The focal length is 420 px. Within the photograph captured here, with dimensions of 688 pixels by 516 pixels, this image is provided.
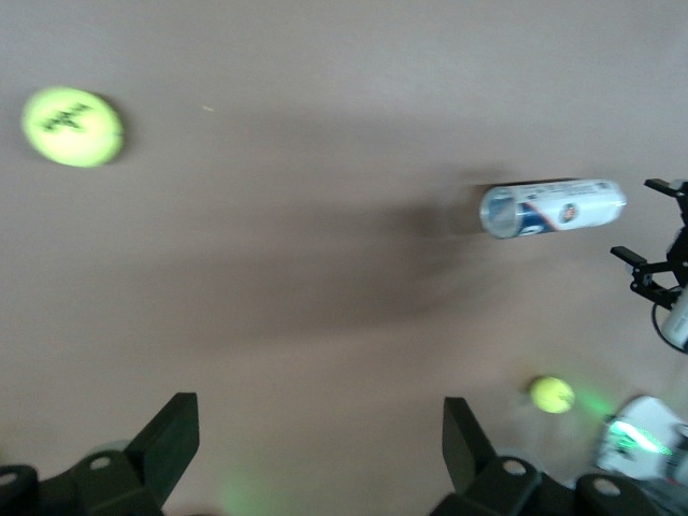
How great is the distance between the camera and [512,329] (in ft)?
2.454

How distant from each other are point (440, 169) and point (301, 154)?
198 mm

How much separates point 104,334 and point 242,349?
0.543 ft

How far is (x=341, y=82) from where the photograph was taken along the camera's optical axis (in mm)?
482

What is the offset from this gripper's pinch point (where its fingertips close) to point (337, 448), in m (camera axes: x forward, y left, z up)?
(0.532, 0.007, -0.250)

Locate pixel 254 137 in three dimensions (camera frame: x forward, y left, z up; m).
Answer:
(0.469, 0.105, 0.142)

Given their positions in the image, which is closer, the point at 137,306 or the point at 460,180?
the point at 137,306

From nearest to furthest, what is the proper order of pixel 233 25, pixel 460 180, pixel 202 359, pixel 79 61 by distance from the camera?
pixel 79 61 → pixel 233 25 → pixel 202 359 → pixel 460 180

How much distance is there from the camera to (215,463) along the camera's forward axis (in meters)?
0.616

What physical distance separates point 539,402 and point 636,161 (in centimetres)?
47.3

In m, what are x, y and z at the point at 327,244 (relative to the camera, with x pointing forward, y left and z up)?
(0.552, 0.026, 0.024)

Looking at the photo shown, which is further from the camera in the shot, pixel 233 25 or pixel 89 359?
pixel 89 359

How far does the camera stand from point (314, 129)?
0.491 meters

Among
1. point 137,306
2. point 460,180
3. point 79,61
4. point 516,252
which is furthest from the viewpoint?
point 516,252

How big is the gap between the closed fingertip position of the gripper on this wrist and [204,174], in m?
0.372

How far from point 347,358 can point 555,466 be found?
27.36 inches

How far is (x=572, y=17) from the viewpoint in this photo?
562 millimetres

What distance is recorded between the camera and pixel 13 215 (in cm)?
41.2

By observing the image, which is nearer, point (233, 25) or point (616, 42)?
point (233, 25)

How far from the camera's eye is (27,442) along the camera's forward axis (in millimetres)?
501

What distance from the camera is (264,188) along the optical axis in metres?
0.495

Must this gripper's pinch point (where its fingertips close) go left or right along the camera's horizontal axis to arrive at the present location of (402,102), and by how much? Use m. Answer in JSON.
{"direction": "right", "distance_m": 0.079}

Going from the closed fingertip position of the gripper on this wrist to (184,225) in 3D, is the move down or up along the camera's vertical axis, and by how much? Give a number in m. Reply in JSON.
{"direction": "up", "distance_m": 0.105}

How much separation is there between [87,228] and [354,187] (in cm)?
30.7

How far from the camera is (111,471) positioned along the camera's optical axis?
0.101m

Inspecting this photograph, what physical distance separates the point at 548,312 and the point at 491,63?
456 millimetres

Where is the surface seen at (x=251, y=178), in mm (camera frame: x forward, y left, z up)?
(485, 112, 97)
